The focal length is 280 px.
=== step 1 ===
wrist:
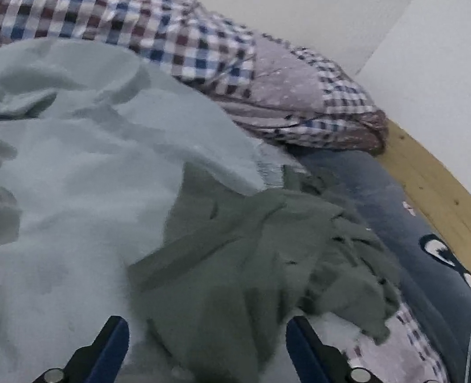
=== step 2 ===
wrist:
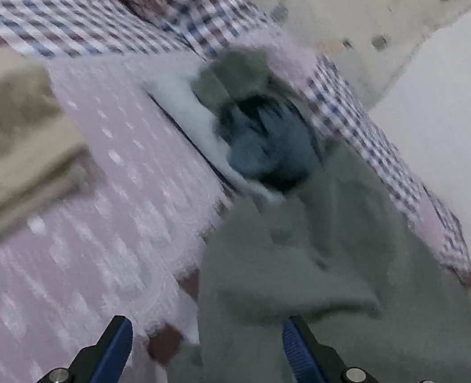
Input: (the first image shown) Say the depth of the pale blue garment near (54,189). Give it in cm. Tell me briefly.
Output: 17.3 cm from the camera.
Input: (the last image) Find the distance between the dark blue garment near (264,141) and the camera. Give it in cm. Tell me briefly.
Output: Somewhere near 32.9 cm.
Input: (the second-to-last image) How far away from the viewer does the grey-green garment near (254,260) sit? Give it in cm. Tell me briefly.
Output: Somewhere near 22.7 cm.
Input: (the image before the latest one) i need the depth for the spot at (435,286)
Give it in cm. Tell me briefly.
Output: Approximately 49.3 cm.
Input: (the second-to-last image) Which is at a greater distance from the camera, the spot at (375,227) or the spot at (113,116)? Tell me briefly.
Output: The spot at (375,227), it's more distant.
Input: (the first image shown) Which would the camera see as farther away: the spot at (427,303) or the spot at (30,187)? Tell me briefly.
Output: It's the spot at (427,303).
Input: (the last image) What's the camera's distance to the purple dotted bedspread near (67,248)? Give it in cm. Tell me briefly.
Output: It's about 11.8 cm away.
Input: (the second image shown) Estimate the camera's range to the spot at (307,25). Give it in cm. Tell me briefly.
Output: 106.9 cm from the camera.
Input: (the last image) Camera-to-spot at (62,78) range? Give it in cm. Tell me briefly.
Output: About 21.3 cm.
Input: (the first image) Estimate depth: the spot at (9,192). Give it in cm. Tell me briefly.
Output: Estimated at 14.6 cm.
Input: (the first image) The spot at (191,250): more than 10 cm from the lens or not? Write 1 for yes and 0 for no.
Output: 1
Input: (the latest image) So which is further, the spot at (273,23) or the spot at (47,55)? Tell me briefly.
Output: The spot at (273,23) is further away.
